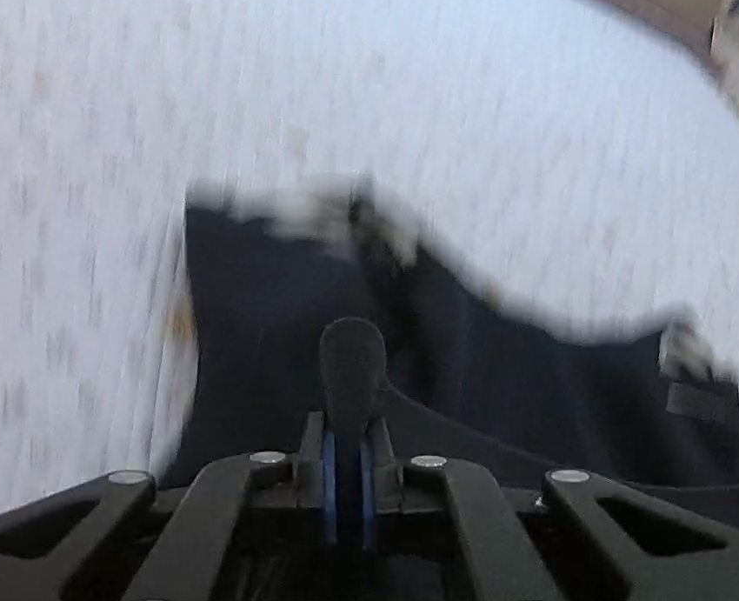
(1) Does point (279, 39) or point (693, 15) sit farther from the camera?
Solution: point (693, 15)
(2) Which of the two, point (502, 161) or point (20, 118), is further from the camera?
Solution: point (502, 161)
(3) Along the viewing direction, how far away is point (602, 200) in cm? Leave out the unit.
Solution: 78.1
